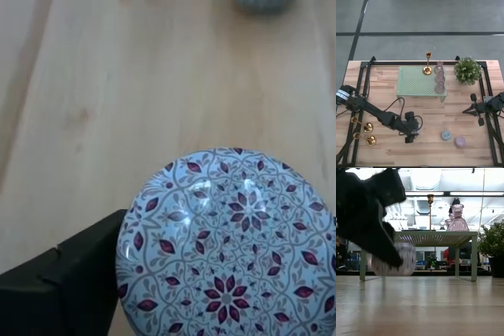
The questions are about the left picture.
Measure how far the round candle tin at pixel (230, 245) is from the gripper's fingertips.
About 1.1 inches

